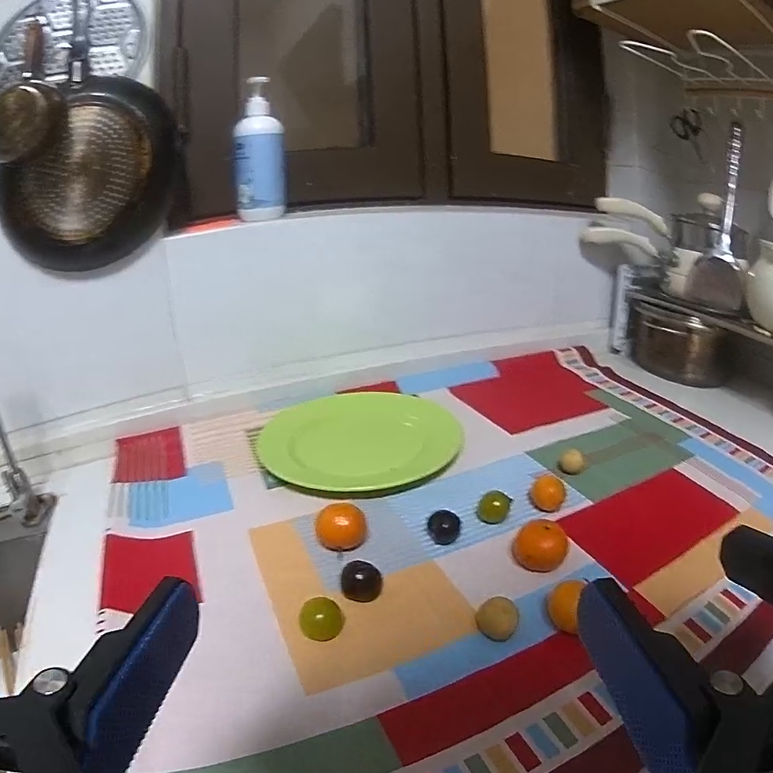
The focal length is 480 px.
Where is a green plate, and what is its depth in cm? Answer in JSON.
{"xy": [360, 442], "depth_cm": 52.6}
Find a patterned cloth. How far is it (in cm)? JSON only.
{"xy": [472, 770], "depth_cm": 21.0}
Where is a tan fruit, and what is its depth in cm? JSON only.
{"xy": [497, 618], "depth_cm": 28.5}
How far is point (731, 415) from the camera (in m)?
0.57
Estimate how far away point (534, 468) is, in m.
0.47
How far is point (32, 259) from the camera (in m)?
0.40
